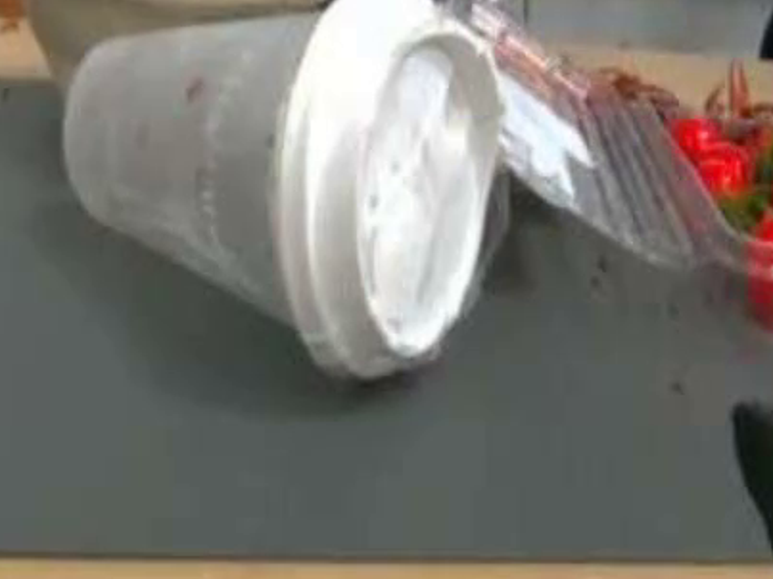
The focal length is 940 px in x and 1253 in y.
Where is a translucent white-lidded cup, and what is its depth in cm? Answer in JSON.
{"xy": [300, 156], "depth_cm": 24.3}
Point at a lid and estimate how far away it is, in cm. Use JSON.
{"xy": [390, 156], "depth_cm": 25.8}
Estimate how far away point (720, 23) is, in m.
2.91
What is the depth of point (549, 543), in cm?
24.0
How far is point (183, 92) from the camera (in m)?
0.29
